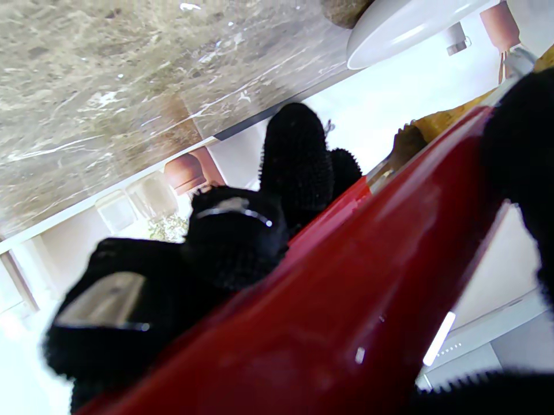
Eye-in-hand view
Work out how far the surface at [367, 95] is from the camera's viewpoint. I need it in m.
Roughly 0.726 m.
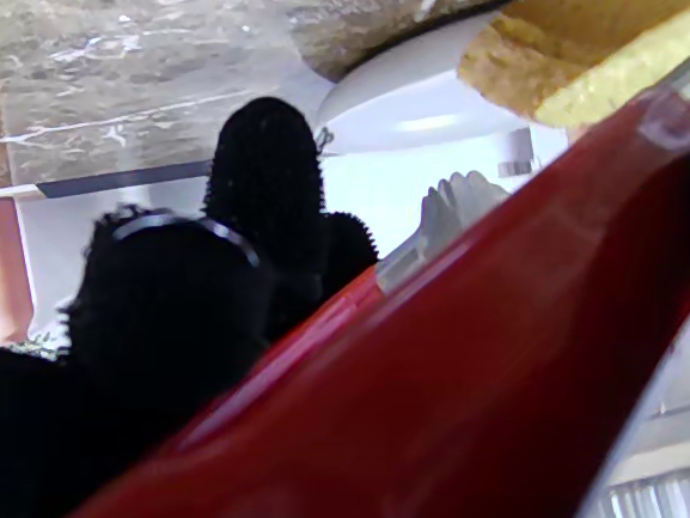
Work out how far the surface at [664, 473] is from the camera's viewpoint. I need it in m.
Roughly 0.881 m.
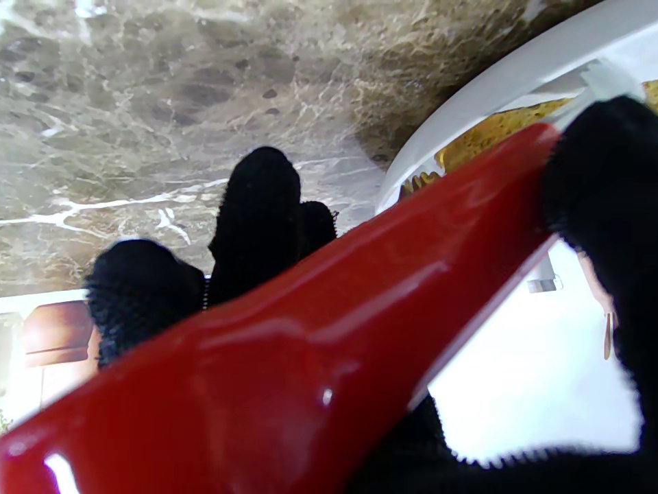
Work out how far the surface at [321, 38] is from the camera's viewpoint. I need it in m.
Roughly 0.140 m.
